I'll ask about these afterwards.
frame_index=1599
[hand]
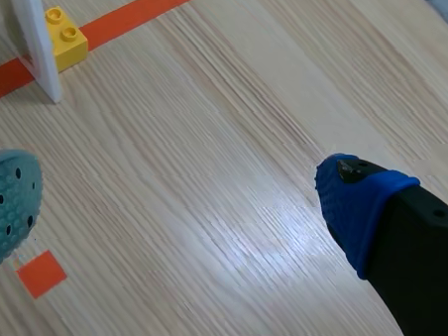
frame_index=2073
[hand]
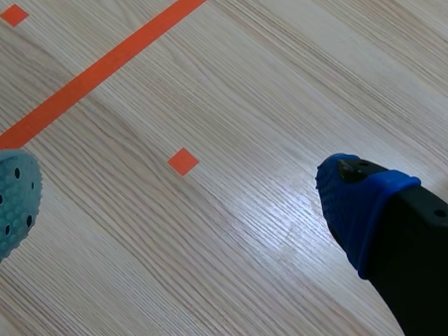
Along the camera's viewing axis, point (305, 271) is 31.5 cm out.
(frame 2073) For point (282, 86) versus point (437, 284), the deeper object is point (282, 86).
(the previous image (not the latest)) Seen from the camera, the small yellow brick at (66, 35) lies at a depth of 23.8 cm.
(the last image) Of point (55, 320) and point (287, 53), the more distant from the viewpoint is point (287, 53).
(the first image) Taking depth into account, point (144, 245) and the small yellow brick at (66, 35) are 14.0 cm apart.
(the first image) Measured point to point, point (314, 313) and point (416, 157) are 14.8 cm apart.
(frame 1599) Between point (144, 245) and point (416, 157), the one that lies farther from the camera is point (416, 157).
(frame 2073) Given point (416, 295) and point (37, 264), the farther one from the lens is point (37, 264).
